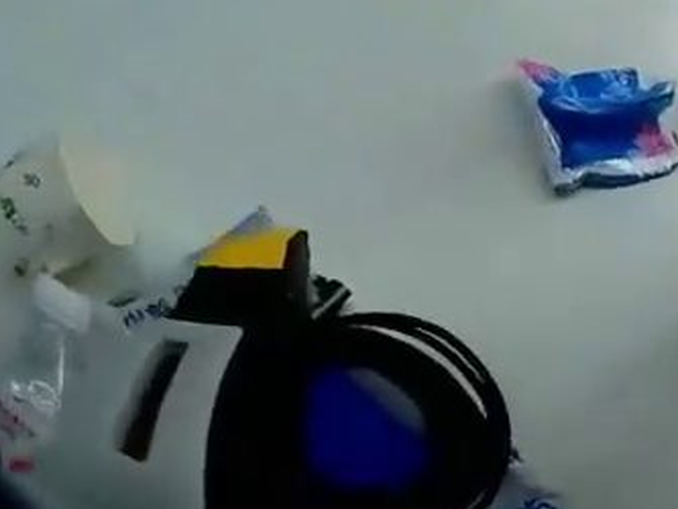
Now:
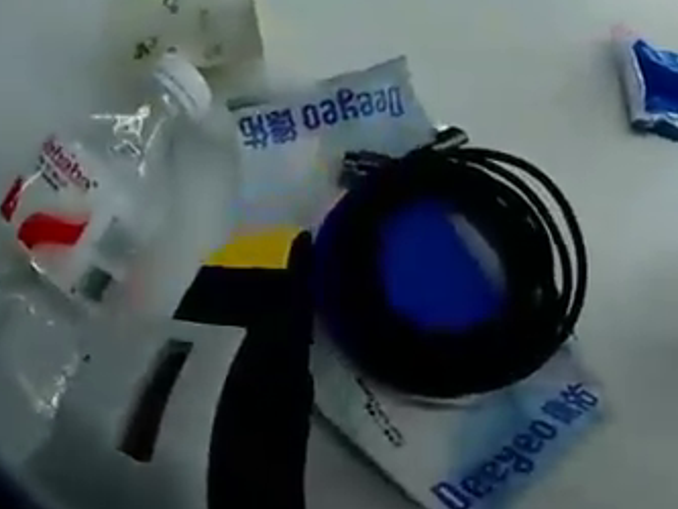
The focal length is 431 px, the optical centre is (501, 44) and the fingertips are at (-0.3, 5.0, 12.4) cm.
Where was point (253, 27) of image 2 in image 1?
[93, 230]
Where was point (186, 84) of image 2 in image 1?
[64, 307]
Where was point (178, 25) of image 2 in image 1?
[34, 244]
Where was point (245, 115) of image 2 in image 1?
[127, 312]
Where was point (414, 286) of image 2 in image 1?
[333, 448]
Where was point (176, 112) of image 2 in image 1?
[68, 334]
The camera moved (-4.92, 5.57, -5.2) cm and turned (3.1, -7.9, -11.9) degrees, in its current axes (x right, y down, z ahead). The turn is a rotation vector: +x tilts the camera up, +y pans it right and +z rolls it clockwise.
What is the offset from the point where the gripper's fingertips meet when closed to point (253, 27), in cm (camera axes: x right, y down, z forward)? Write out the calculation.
Same point in image 1: (93, 230)
Lens distortion: too large to triangulate
Depth ≈ 17.3 cm
Right of the camera ≈ -11.3 cm
Down from the camera ≈ -0.8 cm
Offset = (right, down, depth) - fingertips = (-11.3, -0.8, 17.3) - (-0.3, 5.0, 12.4) = (-11.0, -5.8, 4.9) cm
Between the fingers? no
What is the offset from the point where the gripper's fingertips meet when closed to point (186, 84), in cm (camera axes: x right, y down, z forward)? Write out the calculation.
Same point in image 1: (64, 307)
Lens distortion: too large to triangulate
Depth ≈ 14.5 cm
Right of the camera ≈ -13.2 cm
Down from the camera ≈ 1.7 cm
Offset = (right, down, depth) - fingertips = (-13.2, 1.7, 14.5) - (-0.3, 5.0, 12.4) = (-12.9, -3.3, 2.1) cm
Between the fingers? no
